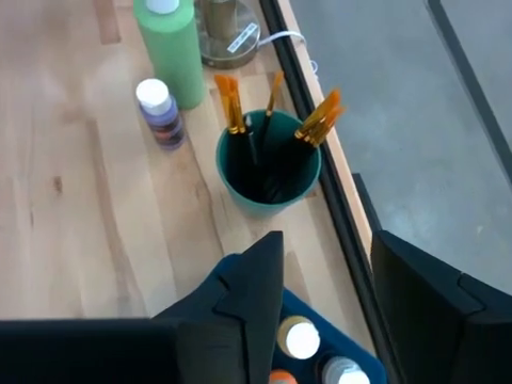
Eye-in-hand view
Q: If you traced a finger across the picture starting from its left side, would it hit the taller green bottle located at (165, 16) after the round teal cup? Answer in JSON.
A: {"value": "no"}
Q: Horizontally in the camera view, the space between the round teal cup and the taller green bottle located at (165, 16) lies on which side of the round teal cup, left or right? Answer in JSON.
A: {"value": "left"}
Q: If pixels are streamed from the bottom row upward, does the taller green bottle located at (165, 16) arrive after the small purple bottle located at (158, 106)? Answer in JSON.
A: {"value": "yes"}
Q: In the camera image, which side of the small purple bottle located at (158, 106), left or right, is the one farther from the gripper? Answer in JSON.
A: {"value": "left"}
